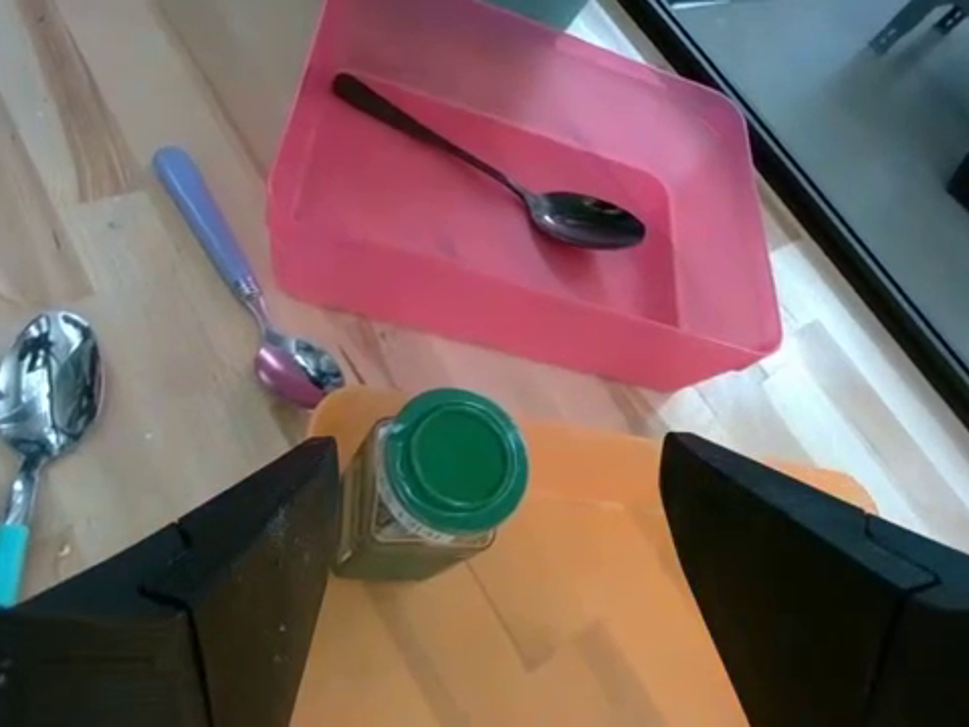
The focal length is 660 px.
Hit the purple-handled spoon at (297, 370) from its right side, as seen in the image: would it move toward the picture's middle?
no

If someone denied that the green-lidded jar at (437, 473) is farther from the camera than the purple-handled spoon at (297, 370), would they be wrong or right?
right

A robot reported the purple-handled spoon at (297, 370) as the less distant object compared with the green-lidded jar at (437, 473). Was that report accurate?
no

